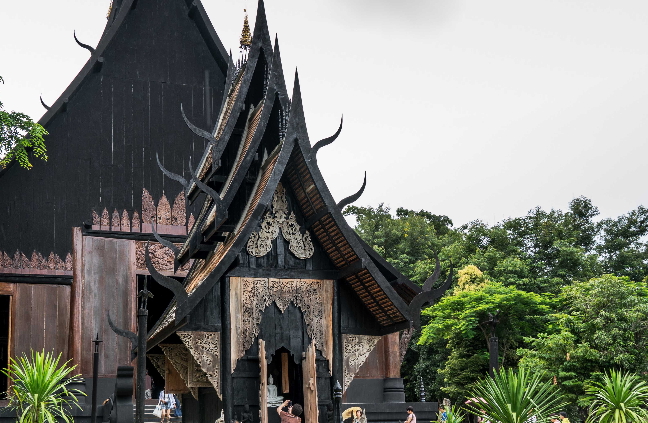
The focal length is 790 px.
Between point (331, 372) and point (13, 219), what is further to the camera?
point (13, 219)

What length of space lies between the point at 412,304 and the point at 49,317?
10.0 meters

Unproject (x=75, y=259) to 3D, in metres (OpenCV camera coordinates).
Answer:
(-5.75, 1.11, 18.19)

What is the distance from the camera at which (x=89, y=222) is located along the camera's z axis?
18564mm

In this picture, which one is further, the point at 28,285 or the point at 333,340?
the point at 28,285

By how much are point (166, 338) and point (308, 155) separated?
11.9 ft

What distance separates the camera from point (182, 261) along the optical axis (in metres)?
14.2

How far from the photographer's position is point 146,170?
1961cm

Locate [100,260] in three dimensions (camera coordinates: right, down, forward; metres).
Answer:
(-5.18, 1.12, 18.23)

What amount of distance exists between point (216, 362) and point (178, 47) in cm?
1200

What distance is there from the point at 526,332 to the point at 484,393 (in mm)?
23195

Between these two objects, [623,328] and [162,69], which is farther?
[623,328]

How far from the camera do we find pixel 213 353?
37.2 feet

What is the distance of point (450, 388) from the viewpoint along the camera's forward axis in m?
32.5

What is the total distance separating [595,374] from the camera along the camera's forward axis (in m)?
22.2

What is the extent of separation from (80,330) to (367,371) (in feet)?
22.6

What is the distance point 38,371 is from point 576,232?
112 ft

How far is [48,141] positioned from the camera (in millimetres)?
19109

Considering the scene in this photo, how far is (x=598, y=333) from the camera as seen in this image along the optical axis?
1020 inches

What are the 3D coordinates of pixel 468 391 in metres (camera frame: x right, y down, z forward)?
(5.76, 7.18, 31.90)

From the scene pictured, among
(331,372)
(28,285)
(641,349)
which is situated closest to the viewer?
(331,372)

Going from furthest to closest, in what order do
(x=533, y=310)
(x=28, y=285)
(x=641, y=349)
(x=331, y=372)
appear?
(x=533, y=310)
(x=641, y=349)
(x=28, y=285)
(x=331, y=372)

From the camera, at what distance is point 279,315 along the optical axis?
1178 centimetres
